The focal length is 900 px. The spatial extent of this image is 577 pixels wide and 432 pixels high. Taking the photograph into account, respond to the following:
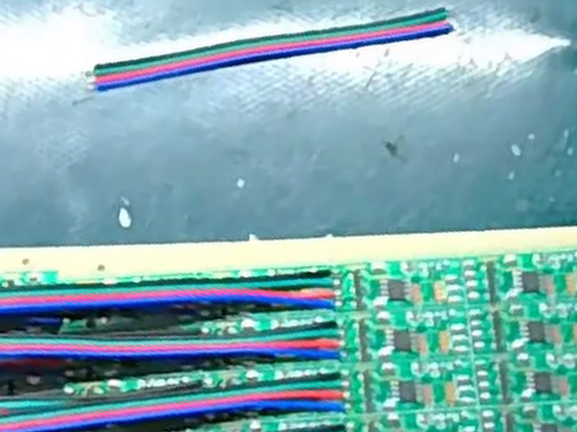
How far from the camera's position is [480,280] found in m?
0.224

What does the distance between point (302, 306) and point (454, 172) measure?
55mm

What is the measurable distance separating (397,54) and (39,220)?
0.103m

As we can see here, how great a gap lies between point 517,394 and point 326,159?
7.4 cm

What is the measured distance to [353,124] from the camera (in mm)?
237

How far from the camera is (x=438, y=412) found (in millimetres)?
216

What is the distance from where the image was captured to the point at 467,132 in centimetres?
23.9

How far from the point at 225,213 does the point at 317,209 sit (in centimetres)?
2.3

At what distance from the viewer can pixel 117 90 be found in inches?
9.17

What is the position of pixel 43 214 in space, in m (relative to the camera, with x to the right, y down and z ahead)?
(-0.062, 0.000, 0.224)

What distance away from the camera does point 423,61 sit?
242mm

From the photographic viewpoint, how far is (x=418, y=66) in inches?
9.51

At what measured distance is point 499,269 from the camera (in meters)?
0.224

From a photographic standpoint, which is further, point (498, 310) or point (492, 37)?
point (492, 37)

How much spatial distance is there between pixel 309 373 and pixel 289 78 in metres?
0.077

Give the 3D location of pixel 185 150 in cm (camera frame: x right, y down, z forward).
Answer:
(-2.7, -1.7, 23.1)

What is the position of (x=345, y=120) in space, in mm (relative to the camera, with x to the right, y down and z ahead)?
(15, -25, 237)

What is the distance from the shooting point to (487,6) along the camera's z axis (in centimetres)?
24.6

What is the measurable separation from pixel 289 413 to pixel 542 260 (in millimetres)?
72
